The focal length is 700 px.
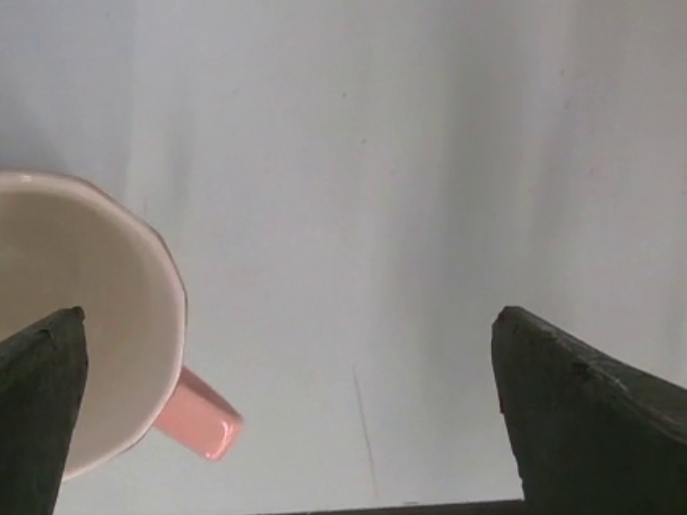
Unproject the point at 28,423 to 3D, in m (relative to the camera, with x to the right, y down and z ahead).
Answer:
(-0.053, 0.028, 0.114)

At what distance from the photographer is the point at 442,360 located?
1.198ft

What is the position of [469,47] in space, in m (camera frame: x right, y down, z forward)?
(0.062, -0.105, 0.349)

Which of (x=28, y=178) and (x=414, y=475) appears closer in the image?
(x=28, y=178)

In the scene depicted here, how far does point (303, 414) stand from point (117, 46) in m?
0.19

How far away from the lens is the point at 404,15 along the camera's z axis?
13.07 inches

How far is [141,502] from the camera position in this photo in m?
0.31

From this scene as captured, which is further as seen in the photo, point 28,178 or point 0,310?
point 0,310

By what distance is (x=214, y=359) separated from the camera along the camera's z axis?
312 millimetres

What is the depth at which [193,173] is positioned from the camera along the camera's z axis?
0.30m

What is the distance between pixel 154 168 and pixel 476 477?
0.778ft

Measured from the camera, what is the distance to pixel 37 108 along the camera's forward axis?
0.27 m

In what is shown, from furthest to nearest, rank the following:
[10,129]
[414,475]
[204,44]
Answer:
[414,475] > [204,44] > [10,129]

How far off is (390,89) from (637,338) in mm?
216

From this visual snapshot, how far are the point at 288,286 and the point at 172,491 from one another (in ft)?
0.35

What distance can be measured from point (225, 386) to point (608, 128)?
0.25 metres

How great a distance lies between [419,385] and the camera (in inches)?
14.22

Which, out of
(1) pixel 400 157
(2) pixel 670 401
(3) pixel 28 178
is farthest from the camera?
(1) pixel 400 157

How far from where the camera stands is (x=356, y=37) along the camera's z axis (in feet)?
1.06

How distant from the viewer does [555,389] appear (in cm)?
11.6

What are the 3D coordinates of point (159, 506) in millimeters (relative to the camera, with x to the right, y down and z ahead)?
(-83, 112, 310)

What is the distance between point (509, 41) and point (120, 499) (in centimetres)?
29.0

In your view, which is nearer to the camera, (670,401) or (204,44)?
(670,401)
